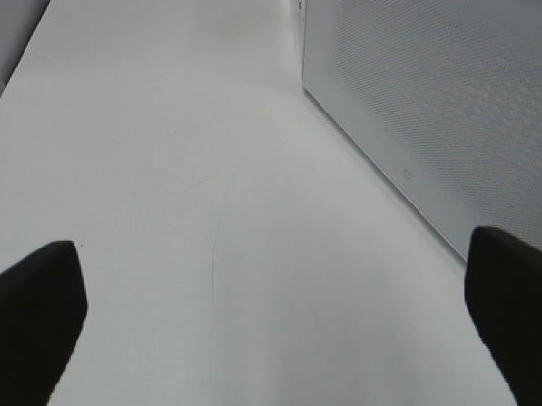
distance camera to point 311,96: 21.3 in
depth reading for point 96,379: 14.0 in
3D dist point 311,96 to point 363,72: 4.7 in
